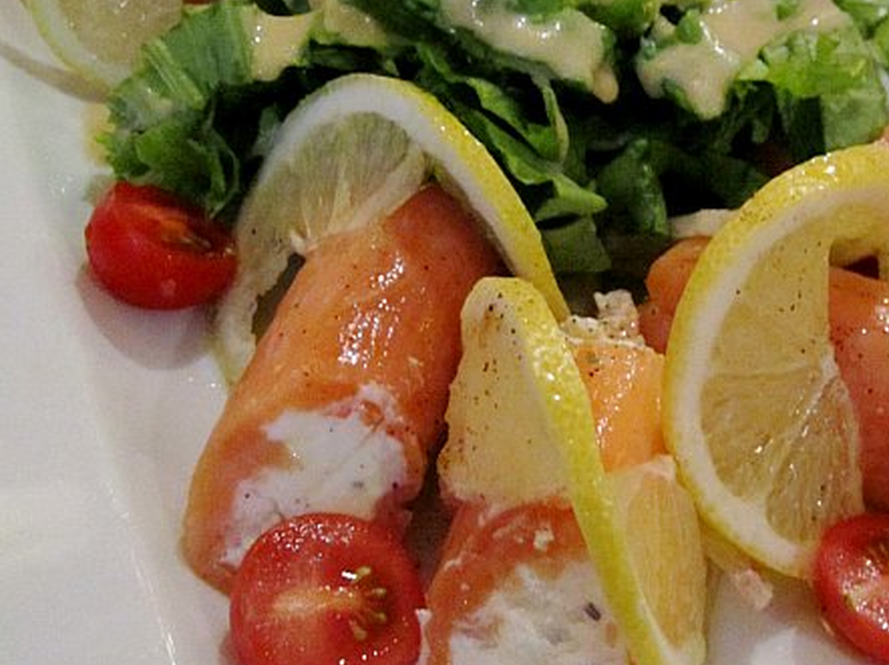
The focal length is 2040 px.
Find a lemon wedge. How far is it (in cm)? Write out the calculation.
Location: (777, 358)
Edge pixels: (741, 551), (821, 157)
Size in pixels = √((821 − 741)² + (551 − 157)²) = 402 px
Real size ≈ 6.2 cm
Distance = focal length × real size ÷ size in pixels = 2040 × 6.2 ÷ 402 = 31.5 cm
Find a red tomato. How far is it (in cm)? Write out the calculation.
Location: (326, 607)
Edge pixels: (238, 657), (409, 559)
Size in pixels = √((409 − 238)² + (657 − 559)²) = 197 px
Real size ≈ 2.8 cm
Distance = focal length × real size ÷ size in pixels = 2040 × 2.8 ÷ 197 = 29.0 cm
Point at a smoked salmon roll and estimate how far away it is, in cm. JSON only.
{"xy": [540, 611], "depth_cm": 28.8}
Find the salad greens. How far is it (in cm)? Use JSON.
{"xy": [531, 29], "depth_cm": 35.2}
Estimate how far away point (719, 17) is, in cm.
37.0
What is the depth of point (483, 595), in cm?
29.0
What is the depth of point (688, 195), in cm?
37.5
